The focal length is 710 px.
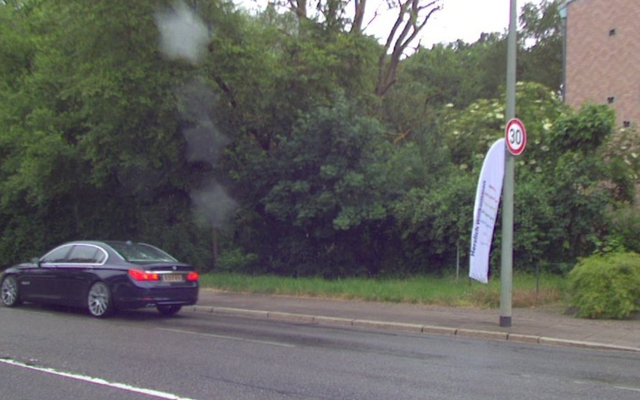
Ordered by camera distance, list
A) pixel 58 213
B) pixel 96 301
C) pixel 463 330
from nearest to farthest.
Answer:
pixel 463 330 → pixel 96 301 → pixel 58 213

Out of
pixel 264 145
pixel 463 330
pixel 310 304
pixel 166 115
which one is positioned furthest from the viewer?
pixel 264 145

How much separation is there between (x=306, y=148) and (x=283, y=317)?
7.10 metres

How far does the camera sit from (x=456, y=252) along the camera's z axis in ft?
60.9

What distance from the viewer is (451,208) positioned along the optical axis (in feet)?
60.1

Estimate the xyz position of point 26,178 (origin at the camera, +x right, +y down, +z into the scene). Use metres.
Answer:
(-10.52, -0.76, 25.00)

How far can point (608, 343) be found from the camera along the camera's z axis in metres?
10.8

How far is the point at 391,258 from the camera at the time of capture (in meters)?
22.5

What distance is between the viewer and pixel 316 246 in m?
21.0

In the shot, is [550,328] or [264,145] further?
[264,145]

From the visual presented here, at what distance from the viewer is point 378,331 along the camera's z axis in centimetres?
1232

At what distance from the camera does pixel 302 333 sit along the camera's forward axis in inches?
461

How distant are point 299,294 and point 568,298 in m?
6.33

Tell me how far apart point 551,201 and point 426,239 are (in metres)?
3.97

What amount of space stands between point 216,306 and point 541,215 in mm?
9092

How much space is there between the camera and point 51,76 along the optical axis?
27299 mm

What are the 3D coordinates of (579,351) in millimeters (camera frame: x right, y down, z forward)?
(3693, 2110, 10358)

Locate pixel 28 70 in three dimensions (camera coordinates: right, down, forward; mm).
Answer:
(-12532, -5417, 30120)

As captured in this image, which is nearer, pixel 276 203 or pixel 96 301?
pixel 96 301

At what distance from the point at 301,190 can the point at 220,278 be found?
7.17 meters

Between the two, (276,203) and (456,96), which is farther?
(456,96)

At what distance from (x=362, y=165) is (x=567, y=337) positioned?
31.7ft

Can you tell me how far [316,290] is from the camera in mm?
17783
